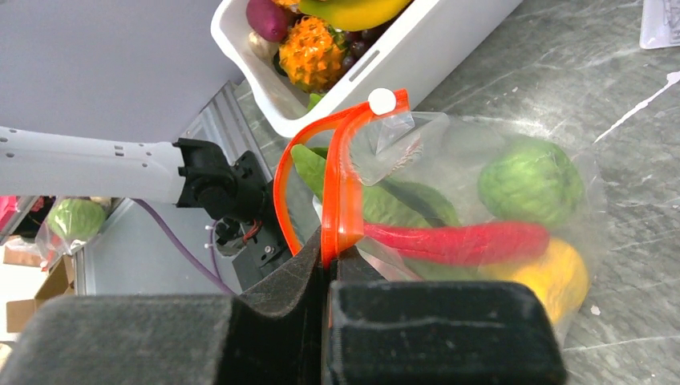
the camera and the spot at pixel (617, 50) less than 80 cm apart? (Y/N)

Y

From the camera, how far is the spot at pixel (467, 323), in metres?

0.031 m

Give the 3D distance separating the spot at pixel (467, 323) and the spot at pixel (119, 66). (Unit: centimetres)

71.8 cm

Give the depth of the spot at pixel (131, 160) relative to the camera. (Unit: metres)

0.378 m

